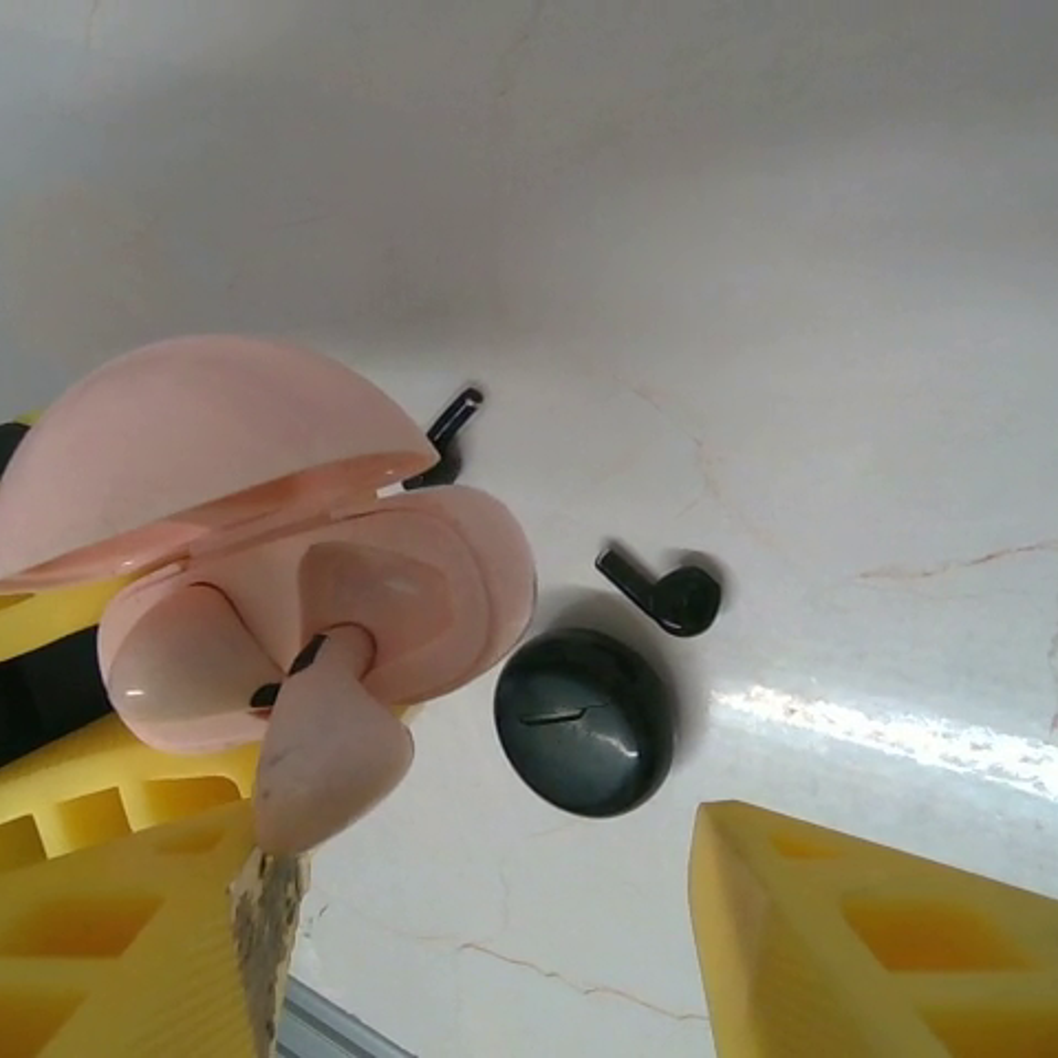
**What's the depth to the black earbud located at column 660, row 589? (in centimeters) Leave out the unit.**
20.4

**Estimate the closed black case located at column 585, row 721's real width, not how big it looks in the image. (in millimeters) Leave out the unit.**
45

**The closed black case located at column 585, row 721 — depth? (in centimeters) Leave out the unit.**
21.1

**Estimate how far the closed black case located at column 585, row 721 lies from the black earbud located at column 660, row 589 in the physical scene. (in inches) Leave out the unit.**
1.5

